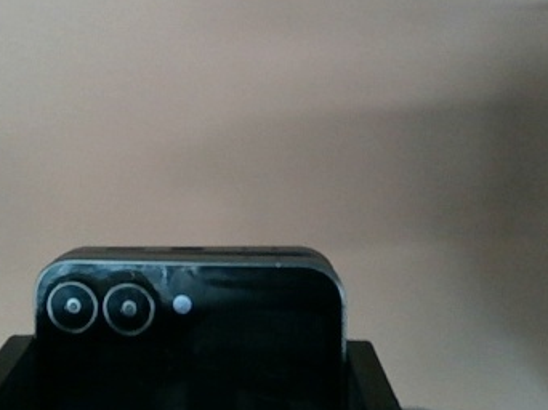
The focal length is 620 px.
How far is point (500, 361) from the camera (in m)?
0.445
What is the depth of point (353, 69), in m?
0.370
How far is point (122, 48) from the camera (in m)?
0.363
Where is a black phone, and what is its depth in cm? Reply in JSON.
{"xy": [191, 364], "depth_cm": 14.0}
